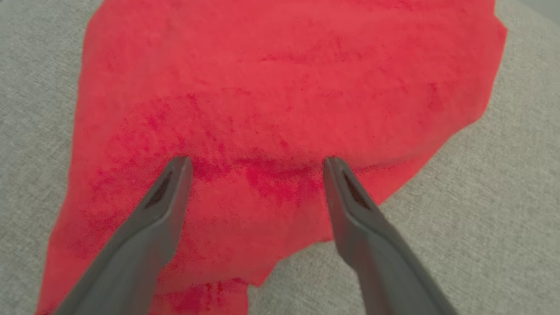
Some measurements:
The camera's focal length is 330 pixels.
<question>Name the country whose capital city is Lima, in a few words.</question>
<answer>Peru</answer>
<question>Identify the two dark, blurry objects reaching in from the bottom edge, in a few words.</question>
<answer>gripper fingers</answer>
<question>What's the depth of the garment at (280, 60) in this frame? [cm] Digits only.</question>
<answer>11.2</answer>
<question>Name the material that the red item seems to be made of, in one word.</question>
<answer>fabric</answer>
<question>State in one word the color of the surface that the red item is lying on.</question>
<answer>gray</answer>
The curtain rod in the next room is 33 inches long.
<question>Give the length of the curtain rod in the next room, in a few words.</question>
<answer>33 inches</answer>
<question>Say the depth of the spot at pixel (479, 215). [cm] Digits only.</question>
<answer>16.5</answer>
